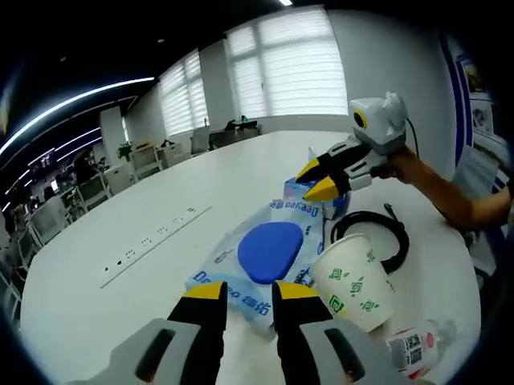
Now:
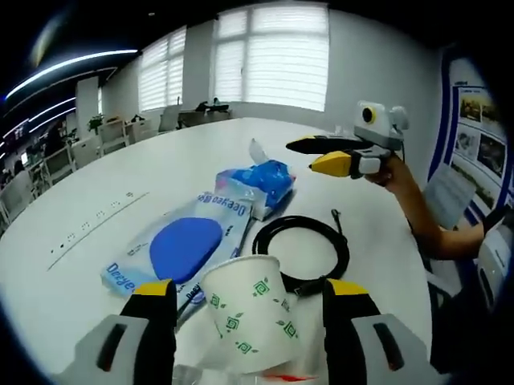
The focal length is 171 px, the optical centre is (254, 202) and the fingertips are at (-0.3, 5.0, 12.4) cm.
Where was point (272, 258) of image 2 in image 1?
[369, 237]
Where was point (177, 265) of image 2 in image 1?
[269, 265]
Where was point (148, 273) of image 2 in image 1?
[241, 276]
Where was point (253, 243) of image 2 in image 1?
[331, 238]
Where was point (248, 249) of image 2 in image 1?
[328, 243]
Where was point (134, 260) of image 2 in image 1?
[222, 266]
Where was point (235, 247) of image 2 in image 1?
[319, 242]
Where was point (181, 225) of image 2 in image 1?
[263, 230]
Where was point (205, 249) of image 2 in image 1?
[291, 248]
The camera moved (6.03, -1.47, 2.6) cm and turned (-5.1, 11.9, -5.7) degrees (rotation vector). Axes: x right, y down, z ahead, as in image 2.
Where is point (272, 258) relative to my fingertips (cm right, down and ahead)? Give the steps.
Match in image 1: (369, 237)
Lens distortion: too large to triangulate
Estimated depth ≈ 13.2 cm
Right of the camera ≈ 1.5 cm
Down from the camera ≈ 4.5 cm
From the fingertips = (right, down, depth) - fingertips = (1.5, 4.5, 13.2) - (-0.3, 5.0, 12.4) = (1.8, -0.5, 0.8) cm
If I closed now, would that point be between the fingertips? maybe
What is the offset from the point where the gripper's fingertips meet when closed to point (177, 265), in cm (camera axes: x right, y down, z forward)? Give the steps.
Match in image 1: (269, 265)
Lens distortion: too large to triangulate
Estimated depth ≈ 16.9 cm
Right of the camera ≈ -8.7 cm
Down from the camera ≈ 7.0 cm
From the fingertips = (right, down, depth) - fingertips = (-8.7, 7.0, 16.9) - (-0.3, 5.0, 12.4) = (-8.4, 2.0, 4.5) cm
If I closed now, would that point be between the fingertips? no
